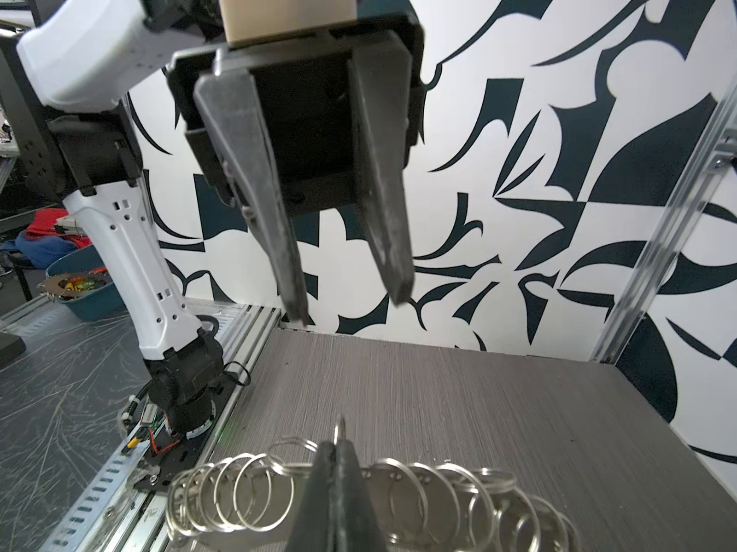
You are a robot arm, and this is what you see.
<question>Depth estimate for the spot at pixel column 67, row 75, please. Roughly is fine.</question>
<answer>It's 0.24 meters away.</answer>
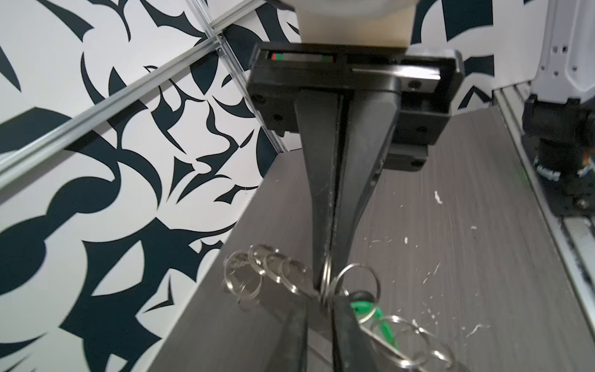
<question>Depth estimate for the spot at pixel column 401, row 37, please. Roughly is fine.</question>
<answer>It's 0.10 meters away.</answer>
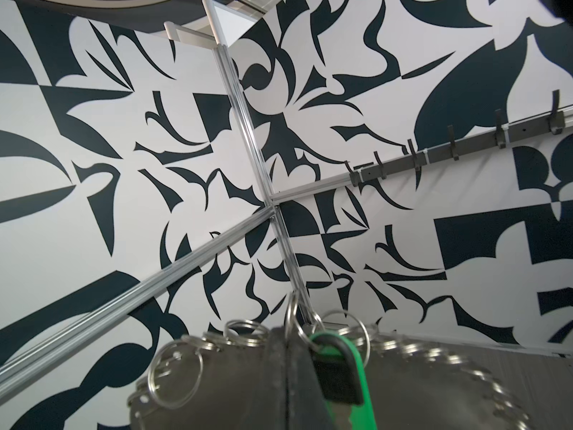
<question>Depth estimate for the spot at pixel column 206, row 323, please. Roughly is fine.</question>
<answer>It's 0.62 meters away.</answer>
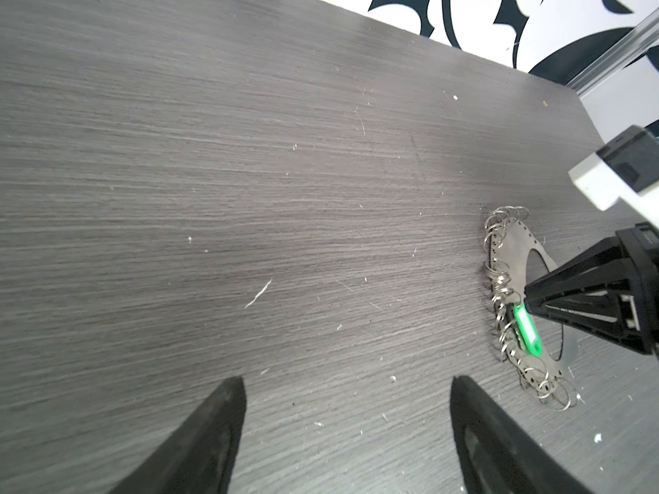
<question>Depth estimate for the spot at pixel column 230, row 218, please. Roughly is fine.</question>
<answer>It's 0.20 meters away.</answer>
